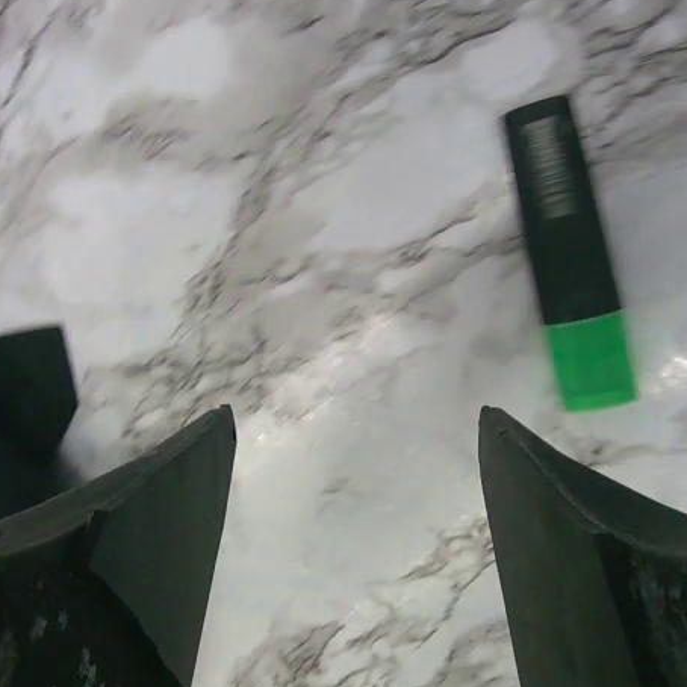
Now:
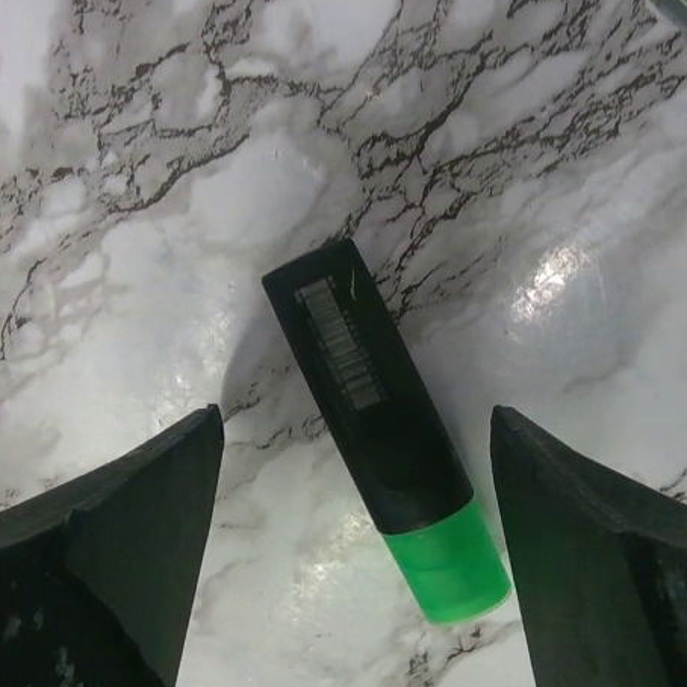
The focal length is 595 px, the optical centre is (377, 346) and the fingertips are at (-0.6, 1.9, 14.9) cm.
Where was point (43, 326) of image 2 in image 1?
[338, 140]
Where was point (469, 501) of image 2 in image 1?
[618, 313]
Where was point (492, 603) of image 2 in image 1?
[620, 401]
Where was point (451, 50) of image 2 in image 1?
out of view
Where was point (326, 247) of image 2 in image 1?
[554, 97]
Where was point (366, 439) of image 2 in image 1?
[552, 242]
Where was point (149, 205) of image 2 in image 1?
[432, 62]
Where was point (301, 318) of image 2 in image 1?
[522, 146]
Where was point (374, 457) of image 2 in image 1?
[553, 258]
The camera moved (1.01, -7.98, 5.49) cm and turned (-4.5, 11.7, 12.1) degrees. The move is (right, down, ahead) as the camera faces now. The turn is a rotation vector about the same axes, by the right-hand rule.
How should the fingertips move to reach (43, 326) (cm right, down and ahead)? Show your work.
Same point in image 1: (338, 140)
Lens distortion: small
Corrected for the turn = (338, 140) rotated by (4.5, -11.7, -12.1) degrees = (159, 103)
Parallax in y = 103 - 326 = -223 px
Pixels from centre = 103 - 346 = -243 px
Depth = (focal length × move down - pixels from centre × move ahead) / parallax = (595 × (-7.98) - (-243) × 5.49) / (-223) = (-4748.1 - (-1334.07)) / (-223) = -3414.03 / (-223) = 15.3 cm
Right of the camera = (x - centre x) × depth / focal length = (43 - 377) × 15.3 / 595 = -8.6 cm
Down from the camera = (y - centre y) × depth / focal length = (326 - 346) × 15.3 / 595 = -0.5 cm
Offset = (right, down, depth) - fingertips = (-8.6, -0.5, 15.3) - (-0.6, 1.9, 14.9) = (-8.0, -2.4, 0.4) cm
Between the fingers? no
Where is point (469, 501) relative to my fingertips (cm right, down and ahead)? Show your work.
Same point in image 1: (618, 313)
Lens distortion: small
Corrected for the turn = (618, 313) rotated by (4.5, -11.7, -12.1) degrees = (472, 234)
Parallax in y = 234 - 501 = -267 px
Pixels from centre = 234 - 346 = -112 px
Depth = (focal length × move down - pixels from centre × move ahead) / parallax = (595 × (-7.98) - (-112) × 5.49) / (-267) = (-4748.1 - (-614.88)) / (-267) = -4133.22 / (-267) = 15.5 cm
Right of the camera = (x - centre x) × depth / focal length = (469 - 377) × 15.5 / 595 = 2.4 cm
Down from the camera = (y - centre y) × depth / focal length = (501 - 346) × 15.5 / 595 = 4.0 cm
Offset = (right, down, depth) - fingertips = (2.4, 4.0, 15.5) - (-0.6, 1.9, 14.9) = (3.0, 2.1, 0.6) cm
Between the fingers? no
